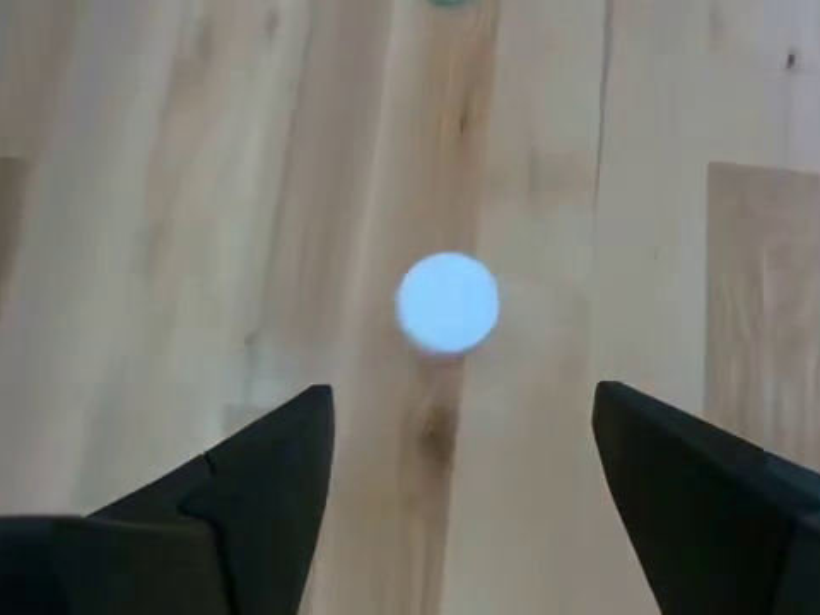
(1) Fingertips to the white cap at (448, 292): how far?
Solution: 4.4 centimetres
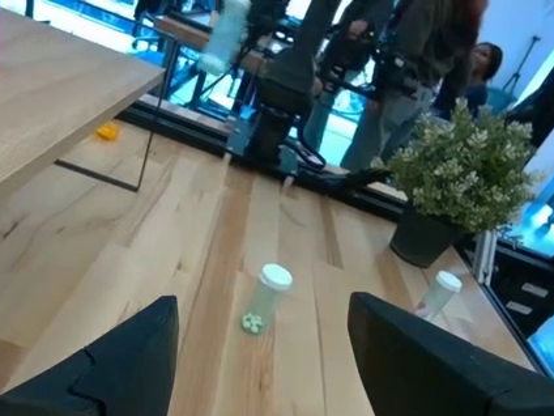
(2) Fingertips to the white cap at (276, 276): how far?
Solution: 24.4 centimetres
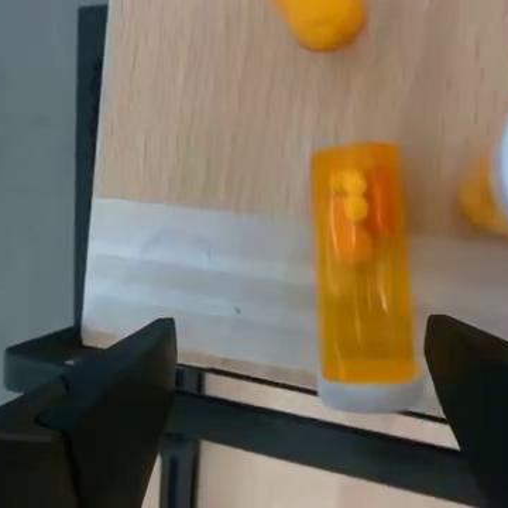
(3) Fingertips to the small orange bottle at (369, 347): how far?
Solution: 1.6 centimetres
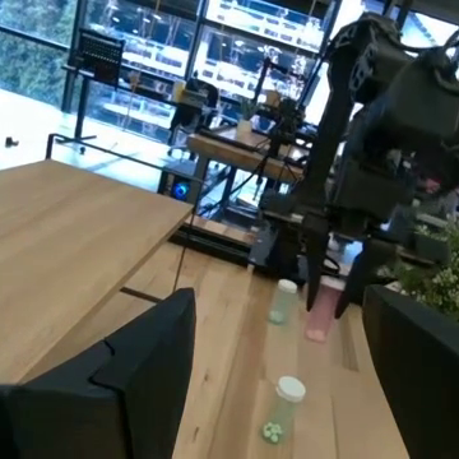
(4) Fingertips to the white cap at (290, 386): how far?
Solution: 30.7 centimetres
